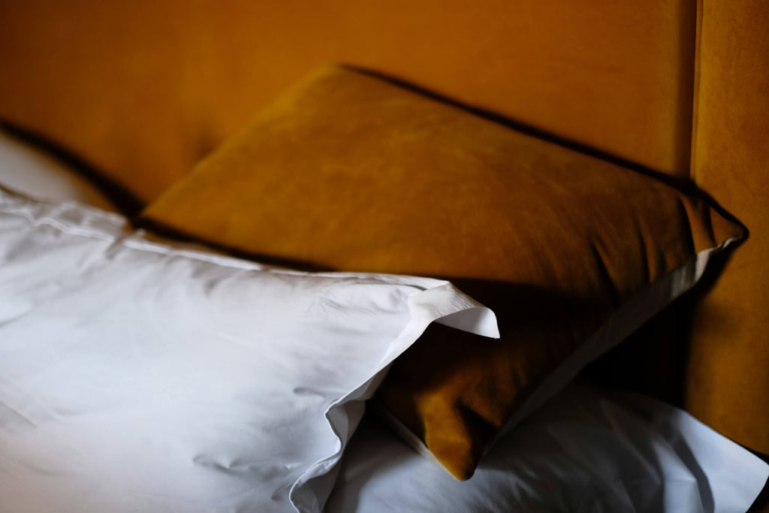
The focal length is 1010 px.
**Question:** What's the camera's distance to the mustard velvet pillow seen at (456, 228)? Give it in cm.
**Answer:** 94.7 cm from the camera.

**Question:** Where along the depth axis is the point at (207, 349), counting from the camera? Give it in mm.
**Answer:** It's 841 mm away.

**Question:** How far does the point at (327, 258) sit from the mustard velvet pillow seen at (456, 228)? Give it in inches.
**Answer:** Best guess: 5.3 in.

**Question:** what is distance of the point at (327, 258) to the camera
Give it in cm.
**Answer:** Looks like 98.9 cm.

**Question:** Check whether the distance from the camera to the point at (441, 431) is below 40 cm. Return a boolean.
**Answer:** False

